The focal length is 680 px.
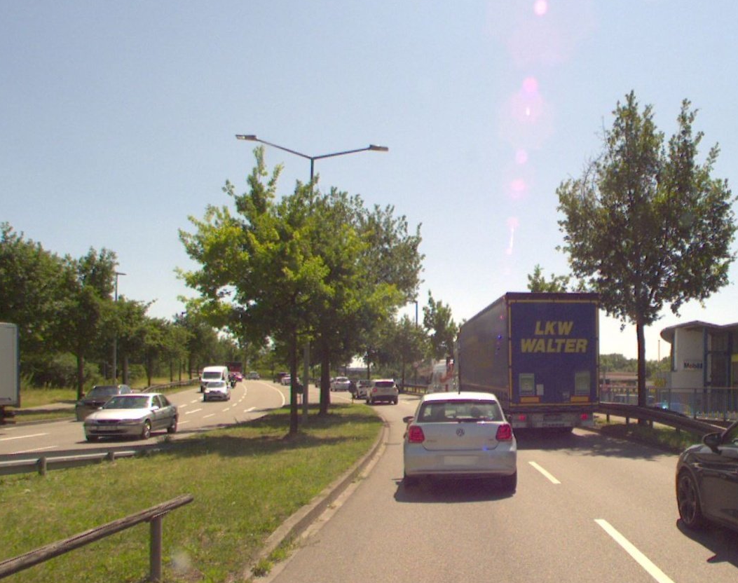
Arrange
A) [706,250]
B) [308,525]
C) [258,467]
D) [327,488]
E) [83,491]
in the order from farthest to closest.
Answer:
[706,250] → [258,467] → [83,491] → [327,488] → [308,525]

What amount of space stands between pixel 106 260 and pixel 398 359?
33560mm

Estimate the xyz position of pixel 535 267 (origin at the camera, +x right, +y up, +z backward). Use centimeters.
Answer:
(817, 116, -3223)

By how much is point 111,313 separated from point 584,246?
2987cm

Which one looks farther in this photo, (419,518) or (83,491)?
(83,491)

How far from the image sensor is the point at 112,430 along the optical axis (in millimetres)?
21814

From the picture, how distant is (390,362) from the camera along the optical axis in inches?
3048

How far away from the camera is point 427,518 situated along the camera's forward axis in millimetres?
7565

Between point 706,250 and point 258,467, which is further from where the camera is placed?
point 706,250

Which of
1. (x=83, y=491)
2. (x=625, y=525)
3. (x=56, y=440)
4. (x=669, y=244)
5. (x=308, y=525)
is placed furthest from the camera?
(x=56, y=440)

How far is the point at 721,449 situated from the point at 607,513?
196cm

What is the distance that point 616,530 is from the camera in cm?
671

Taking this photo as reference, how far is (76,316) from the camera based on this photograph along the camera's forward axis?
3978cm

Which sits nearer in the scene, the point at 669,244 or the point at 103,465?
the point at 103,465

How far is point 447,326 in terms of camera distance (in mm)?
56493

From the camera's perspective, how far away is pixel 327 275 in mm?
17613

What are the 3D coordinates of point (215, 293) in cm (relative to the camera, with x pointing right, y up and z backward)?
(-388, -13, -1936)

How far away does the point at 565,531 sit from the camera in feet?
21.5

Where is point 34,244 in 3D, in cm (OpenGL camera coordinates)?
(-1353, 170, -3207)

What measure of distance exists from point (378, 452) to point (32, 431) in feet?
58.1

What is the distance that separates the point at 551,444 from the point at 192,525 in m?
11.4

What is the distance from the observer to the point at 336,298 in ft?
68.2

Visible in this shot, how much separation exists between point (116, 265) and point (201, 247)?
1053 inches
